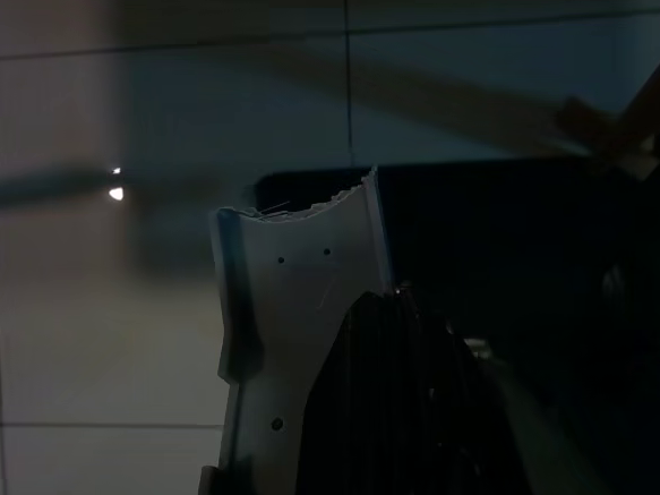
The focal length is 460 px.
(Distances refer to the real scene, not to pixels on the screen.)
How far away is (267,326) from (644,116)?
1.613 feet

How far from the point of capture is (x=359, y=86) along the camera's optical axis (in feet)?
2.17

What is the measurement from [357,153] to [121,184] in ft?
1.22

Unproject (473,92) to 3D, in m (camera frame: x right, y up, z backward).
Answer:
(0.208, 0.224, -0.640)

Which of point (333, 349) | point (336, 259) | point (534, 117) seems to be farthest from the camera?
point (534, 117)

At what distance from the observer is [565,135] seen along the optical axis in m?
0.63

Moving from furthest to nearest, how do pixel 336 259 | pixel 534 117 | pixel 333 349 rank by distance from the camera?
1. pixel 534 117
2. pixel 336 259
3. pixel 333 349

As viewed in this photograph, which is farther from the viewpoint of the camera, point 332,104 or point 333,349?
point 332,104

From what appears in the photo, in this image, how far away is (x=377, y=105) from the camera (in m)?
0.66

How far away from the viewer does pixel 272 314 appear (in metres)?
0.15

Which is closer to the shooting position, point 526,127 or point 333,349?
point 333,349

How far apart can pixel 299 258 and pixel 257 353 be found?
3.4cm

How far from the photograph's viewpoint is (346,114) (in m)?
0.67

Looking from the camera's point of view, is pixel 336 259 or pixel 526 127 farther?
pixel 526 127

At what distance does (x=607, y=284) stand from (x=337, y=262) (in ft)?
2.06

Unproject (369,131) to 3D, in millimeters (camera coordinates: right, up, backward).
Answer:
(60, 171, -664)

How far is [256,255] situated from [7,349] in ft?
2.59

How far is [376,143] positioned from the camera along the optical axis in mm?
663

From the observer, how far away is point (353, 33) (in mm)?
662

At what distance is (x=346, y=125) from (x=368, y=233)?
55.0 cm

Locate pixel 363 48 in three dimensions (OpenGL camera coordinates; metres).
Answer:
(0.051, 0.294, -0.659)

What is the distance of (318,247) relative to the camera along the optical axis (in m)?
0.15

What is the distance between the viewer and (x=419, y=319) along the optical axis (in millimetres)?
97
